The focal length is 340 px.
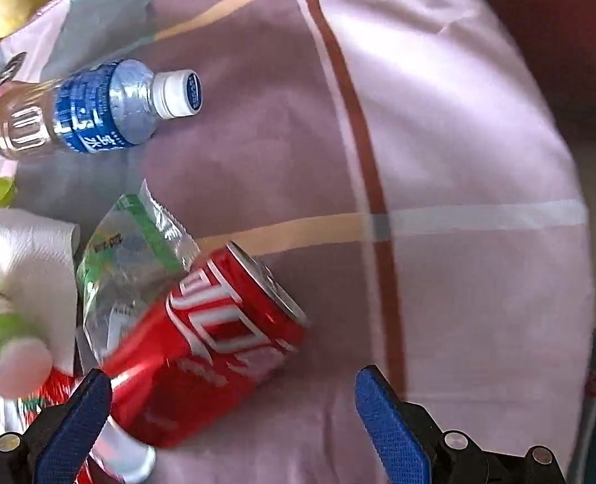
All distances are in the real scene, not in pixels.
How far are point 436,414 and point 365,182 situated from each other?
0.410ft

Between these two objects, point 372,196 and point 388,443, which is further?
point 372,196

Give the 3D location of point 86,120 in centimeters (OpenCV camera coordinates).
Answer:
(-12.2, -7.8, 16.9)

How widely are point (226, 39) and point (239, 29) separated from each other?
0.045 feet

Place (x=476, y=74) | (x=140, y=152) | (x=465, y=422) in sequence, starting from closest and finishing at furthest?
(x=465, y=422)
(x=476, y=74)
(x=140, y=152)

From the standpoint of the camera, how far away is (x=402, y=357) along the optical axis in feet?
0.514

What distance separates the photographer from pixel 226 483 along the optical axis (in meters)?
0.151

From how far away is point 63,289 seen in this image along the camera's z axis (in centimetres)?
18.0

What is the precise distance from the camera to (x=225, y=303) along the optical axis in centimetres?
12.0

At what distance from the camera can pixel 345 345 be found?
0.534ft

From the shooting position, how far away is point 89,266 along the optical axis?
15.6 cm

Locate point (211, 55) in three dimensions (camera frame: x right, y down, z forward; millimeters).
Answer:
(-58, -143, 227)

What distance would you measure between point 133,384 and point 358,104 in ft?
0.630

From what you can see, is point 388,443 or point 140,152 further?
point 140,152

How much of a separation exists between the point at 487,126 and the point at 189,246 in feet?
0.603

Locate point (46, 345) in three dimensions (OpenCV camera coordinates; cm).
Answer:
(-16.2, 6.5, 17.2)

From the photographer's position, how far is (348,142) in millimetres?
190

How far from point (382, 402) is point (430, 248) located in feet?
0.326

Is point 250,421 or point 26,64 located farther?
point 26,64

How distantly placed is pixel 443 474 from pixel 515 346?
11.6 cm

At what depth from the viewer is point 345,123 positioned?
194 mm

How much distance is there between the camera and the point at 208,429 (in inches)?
6.30

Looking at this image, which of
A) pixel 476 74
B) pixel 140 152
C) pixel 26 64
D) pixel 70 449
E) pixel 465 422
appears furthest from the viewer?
pixel 26 64
